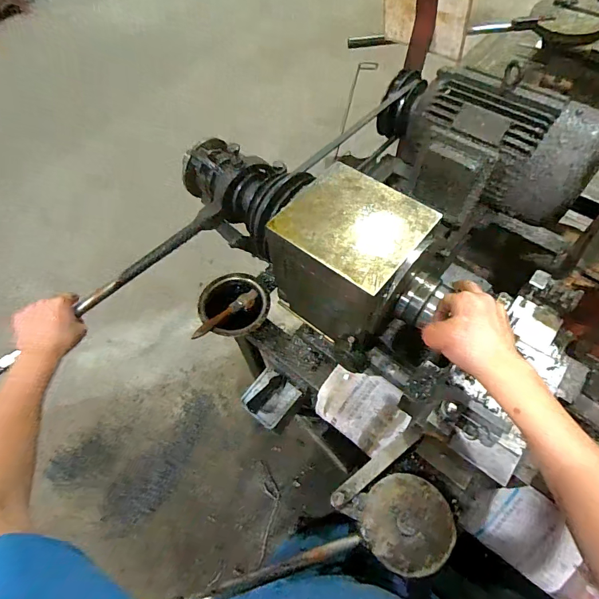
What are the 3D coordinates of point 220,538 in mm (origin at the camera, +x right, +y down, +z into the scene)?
(-247, 751, 1188)

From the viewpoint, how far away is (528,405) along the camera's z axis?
0.348 meters

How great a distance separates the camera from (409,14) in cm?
81.7

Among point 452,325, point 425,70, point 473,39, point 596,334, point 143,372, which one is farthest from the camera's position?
point 143,372

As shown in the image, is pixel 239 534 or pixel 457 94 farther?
pixel 239 534

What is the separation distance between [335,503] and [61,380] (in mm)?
1159

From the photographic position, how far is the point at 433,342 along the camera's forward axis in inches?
16.32

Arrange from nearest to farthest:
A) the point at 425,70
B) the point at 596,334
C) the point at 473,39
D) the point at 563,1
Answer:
the point at 596,334
the point at 425,70
the point at 563,1
the point at 473,39

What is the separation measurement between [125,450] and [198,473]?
28.2 centimetres

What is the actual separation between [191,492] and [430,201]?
1176mm

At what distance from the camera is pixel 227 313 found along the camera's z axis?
2.372ft

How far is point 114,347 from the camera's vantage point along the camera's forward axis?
1.405 metres

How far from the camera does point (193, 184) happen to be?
65.0cm

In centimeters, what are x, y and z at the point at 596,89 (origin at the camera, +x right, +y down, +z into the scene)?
(98.9, -70.1, 126.0)

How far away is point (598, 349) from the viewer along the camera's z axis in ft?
2.083

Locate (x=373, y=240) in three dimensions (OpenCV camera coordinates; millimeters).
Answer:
(93, -75, 475)

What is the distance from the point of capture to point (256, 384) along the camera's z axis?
2.474ft

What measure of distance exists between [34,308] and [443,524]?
23.12 inches

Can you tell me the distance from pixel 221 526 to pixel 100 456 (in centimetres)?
49.9

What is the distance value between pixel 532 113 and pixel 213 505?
52.67 inches

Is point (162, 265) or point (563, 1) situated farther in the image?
point (162, 265)

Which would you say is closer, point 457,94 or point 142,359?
point 457,94

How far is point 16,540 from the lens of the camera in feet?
0.958
